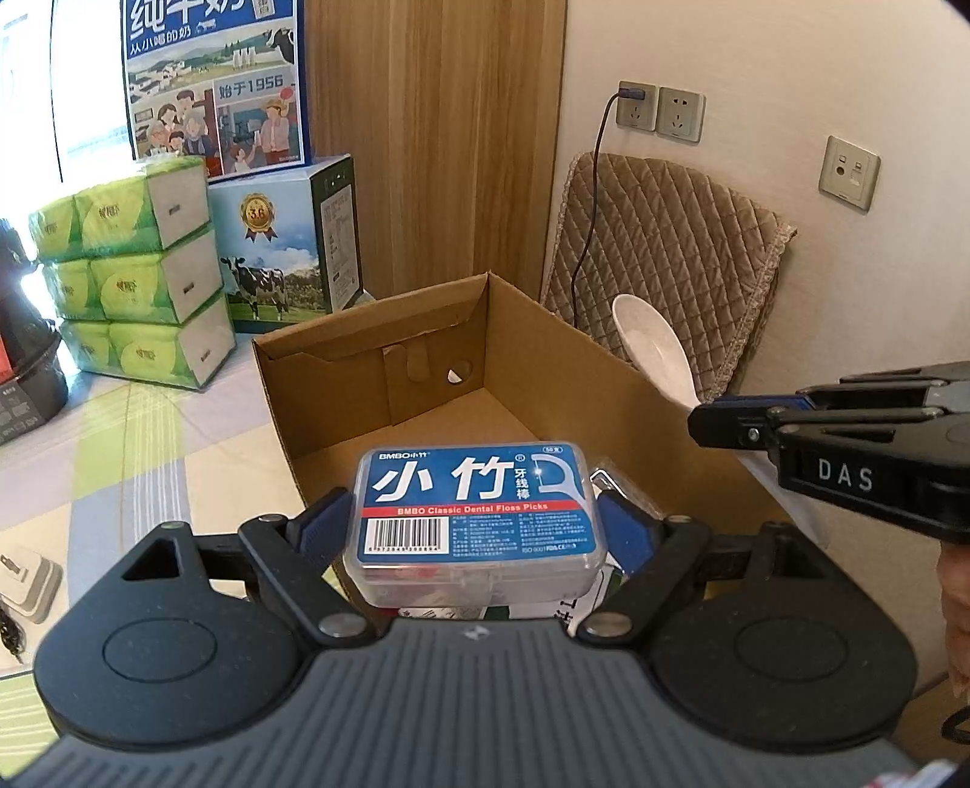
> longest dimension the blue label at pixel (476, 502)
0.073 m or so.
> Now determine: the cardboard box at pixel (466, 362) or the blue label at pixel (476, 502), which is farther from the camera?
the cardboard box
